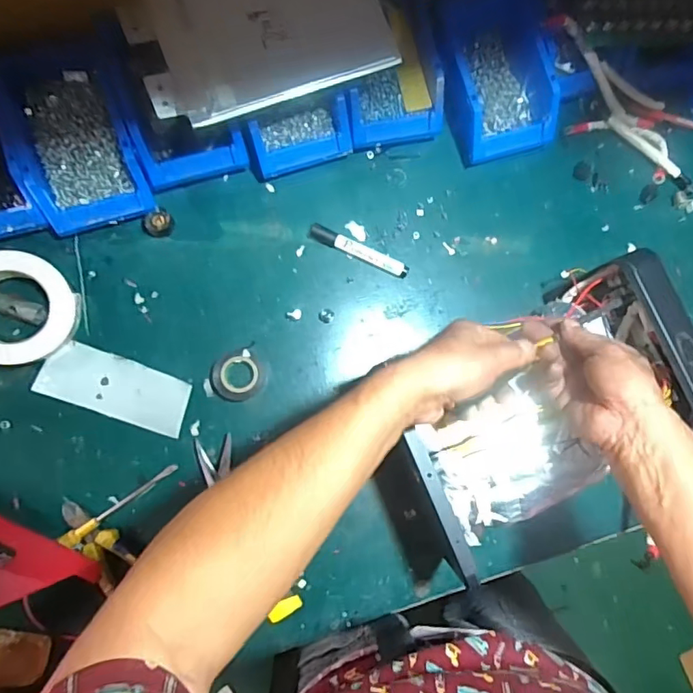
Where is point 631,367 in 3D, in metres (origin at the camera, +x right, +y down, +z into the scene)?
(0.236, 0.017, 0.421)

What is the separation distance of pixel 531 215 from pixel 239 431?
0.458 m

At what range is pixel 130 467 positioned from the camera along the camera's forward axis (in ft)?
2.005

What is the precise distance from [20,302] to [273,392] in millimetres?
306

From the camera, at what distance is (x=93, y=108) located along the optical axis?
1.969ft

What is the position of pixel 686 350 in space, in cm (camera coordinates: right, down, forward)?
(33.7, 0.4, 50.2)

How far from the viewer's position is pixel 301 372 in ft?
2.071

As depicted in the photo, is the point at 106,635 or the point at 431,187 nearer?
the point at 106,635

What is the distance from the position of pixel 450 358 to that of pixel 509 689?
224 millimetres

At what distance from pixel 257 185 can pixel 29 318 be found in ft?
1.006

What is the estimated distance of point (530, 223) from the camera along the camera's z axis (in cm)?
67.3

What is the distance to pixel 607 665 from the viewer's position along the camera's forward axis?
4.048ft

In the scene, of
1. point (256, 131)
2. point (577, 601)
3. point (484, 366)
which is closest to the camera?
point (484, 366)

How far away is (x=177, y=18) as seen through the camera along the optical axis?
1.741 feet

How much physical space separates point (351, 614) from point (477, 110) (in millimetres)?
604

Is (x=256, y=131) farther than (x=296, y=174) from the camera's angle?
No

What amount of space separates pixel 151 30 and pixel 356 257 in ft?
1.021

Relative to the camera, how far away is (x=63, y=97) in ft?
1.977

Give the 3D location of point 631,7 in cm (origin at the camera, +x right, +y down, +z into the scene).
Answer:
(33.9, -40.3, 60.7)

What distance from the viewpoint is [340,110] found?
605 millimetres

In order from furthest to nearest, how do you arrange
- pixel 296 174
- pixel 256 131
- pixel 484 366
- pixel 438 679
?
pixel 296 174, pixel 256 131, pixel 484 366, pixel 438 679

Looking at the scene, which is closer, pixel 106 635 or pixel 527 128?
pixel 106 635

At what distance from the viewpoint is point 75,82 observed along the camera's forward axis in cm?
60.5
